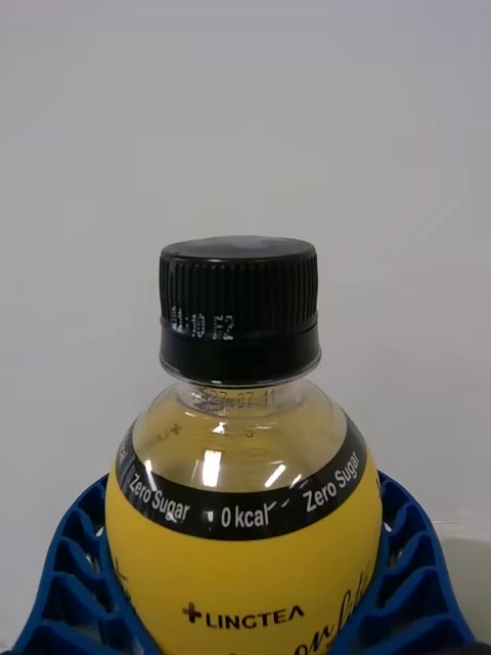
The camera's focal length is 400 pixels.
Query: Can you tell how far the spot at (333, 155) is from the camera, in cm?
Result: 31.2
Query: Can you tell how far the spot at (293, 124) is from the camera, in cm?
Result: 32.0
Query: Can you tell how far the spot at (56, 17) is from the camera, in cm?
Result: 36.7
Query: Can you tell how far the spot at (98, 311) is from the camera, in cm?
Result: 40.4
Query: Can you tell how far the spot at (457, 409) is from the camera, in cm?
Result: 30.6
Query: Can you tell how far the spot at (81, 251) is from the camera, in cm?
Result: 39.6
